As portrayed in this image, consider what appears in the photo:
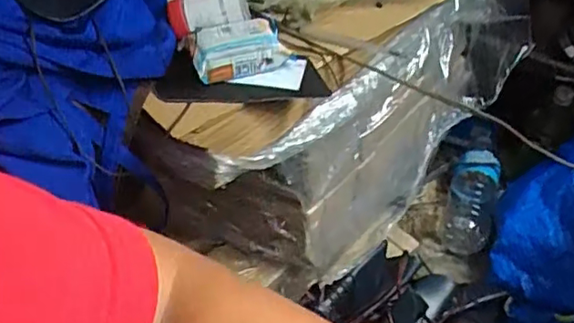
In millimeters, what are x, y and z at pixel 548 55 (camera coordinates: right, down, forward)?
(384, -156, 867)

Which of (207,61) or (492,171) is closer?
(207,61)

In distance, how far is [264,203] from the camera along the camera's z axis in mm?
640

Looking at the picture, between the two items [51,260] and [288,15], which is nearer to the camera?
[51,260]

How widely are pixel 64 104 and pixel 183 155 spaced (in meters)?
0.103

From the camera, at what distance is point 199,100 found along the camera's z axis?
0.507 meters

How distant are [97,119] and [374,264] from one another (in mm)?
472

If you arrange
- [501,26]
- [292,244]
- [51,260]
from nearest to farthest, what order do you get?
[51,260], [292,244], [501,26]

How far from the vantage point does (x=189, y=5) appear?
0.535 meters

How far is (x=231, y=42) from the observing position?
1.663ft

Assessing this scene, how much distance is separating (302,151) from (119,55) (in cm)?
17.8

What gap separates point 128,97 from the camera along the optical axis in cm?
50.8

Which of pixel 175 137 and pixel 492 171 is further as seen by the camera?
pixel 492 171

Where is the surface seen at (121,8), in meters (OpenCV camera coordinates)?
(-0.146, -0.135, 0.521)

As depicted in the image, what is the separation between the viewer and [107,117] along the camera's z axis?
49.4 centimetres

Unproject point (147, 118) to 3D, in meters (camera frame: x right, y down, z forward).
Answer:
(-0.121, -0.037, 0.510)

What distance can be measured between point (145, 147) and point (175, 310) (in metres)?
0.290

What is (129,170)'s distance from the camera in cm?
51.2

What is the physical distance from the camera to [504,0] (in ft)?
2.475

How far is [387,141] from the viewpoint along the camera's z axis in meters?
0.709

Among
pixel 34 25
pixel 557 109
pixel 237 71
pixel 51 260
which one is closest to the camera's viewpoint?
pixel 51 260

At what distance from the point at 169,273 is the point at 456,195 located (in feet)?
2.720

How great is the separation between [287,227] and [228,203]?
0.072 m
